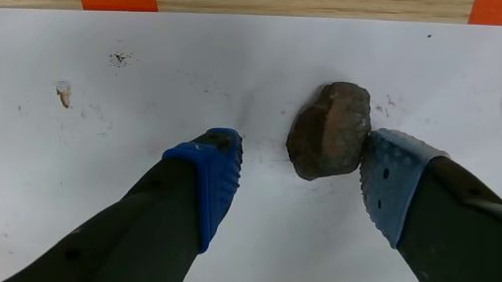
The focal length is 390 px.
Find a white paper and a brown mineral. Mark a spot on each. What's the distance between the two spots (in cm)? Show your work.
White paper: at (186, 63), depth ≈ 10.9 cm
Brown mineral: at (330, 131), depth ≈ 11.0 cm
Offset across the image ≈ 4.5 cm
Depth offset = 11.0 - 10.9 = 0.1 cm
Total distance = √(offset across the image² + depth offset²) = √(4.5² + 0.1²) = 4.5 cm
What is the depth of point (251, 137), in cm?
12.1
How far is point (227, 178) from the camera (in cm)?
11.9
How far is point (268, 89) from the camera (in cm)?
11.3
